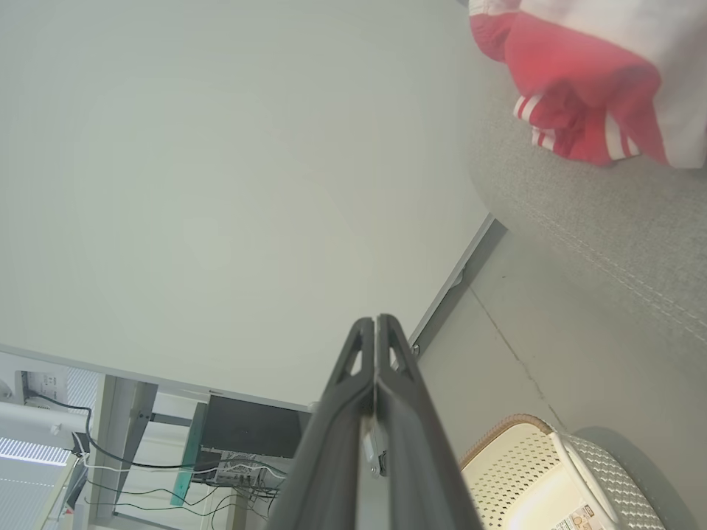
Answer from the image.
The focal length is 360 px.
What's the 3D distance the basket seen at (535, 465) to point (29, 37)?
Approx. 96.1 cm
How much larger is the depth of point (74, 77) than that of point (692, 426)?
Approx. 18.4 cm
Less than 25 cm between the lens and the basket seen at (535, 465)?
No
What's the z-distance of point (486, 253) from the camera?
Approx. 85.9 cm
Does the camera see point (349, 273) at a greater distance than point (29, 37)?
Yes
Relative to the camera, is point (78, 424) farther off than point (27, 336)?
Yes
